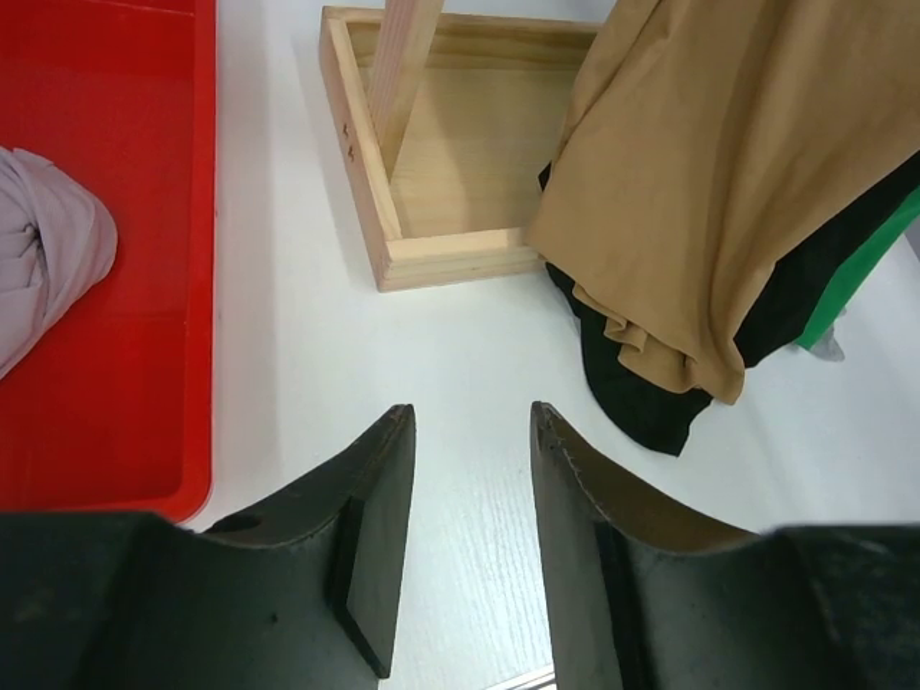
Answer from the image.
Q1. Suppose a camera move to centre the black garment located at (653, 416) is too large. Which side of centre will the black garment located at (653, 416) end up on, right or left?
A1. Left

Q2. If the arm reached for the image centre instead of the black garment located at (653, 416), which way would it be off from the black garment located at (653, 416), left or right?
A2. Left

